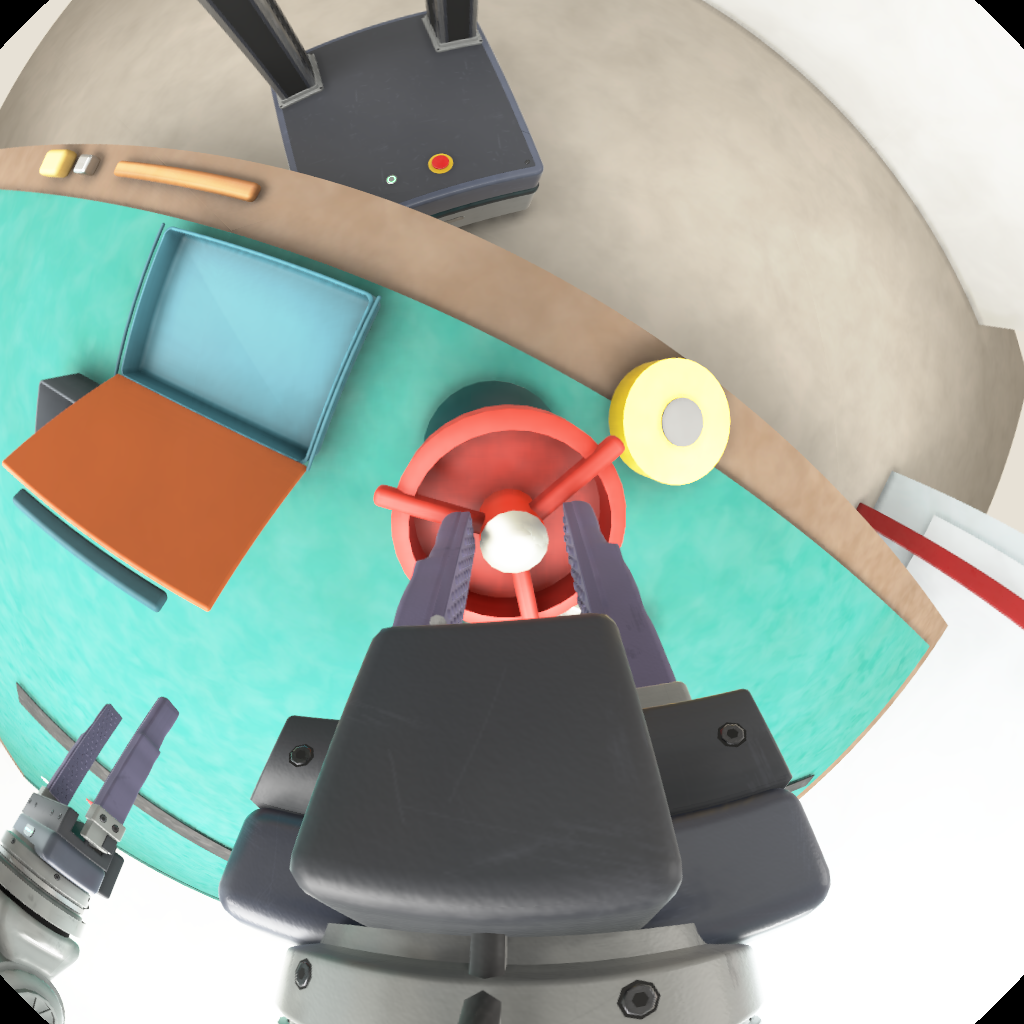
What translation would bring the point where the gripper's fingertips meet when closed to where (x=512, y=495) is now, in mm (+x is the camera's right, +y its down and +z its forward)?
(-2, -13, 11)

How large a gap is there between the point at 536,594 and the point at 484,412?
0.316 ft

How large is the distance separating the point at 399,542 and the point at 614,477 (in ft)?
0.315

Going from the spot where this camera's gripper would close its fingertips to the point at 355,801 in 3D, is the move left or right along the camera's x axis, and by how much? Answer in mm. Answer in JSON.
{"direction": "left", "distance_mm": 16}

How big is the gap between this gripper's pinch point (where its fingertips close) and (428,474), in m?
0.048

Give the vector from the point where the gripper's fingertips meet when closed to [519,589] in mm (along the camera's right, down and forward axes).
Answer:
(1, 29, 14)

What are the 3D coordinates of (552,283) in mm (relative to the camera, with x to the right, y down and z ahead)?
(32, -183, 298)

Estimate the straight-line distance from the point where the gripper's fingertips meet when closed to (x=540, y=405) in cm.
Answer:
16.5

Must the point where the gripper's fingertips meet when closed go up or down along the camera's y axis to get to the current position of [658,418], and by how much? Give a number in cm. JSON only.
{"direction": "up", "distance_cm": 7.8}

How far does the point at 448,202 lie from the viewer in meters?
0.655

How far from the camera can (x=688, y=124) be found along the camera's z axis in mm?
757

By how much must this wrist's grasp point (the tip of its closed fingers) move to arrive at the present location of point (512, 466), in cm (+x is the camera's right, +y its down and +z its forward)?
(-0.2, -2.6, 1.6)

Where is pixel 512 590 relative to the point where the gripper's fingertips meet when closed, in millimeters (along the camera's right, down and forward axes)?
(-2, 34, 39)

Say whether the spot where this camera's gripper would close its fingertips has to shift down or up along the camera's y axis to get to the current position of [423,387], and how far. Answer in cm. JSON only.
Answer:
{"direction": "up", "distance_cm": 10.3}

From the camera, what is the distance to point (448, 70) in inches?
19.62

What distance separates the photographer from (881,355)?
105.2 cm

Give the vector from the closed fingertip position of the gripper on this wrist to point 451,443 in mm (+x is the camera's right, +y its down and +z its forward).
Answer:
(-26, -32, -8)

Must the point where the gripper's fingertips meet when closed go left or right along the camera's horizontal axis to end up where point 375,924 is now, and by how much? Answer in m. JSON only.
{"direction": "left", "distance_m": 0.016}

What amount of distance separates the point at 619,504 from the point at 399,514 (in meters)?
0.094

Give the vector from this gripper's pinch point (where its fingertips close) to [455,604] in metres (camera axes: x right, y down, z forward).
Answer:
(-0.019, 0.021, -0.051)
